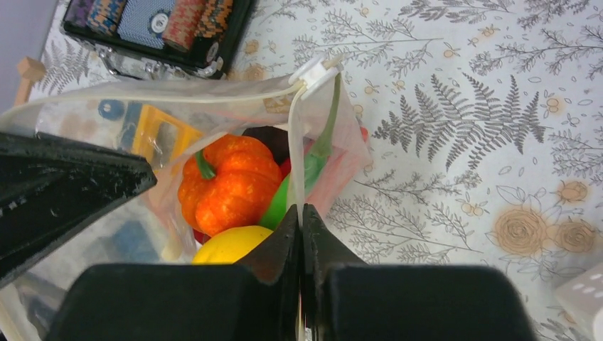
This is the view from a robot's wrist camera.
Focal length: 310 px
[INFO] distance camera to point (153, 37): 16.3 inches
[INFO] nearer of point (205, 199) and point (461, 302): point (461, 302)
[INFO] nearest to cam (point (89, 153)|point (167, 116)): point (89, 153)
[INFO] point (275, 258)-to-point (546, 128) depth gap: 7.9 inches
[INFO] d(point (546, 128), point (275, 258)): 12.4 inches
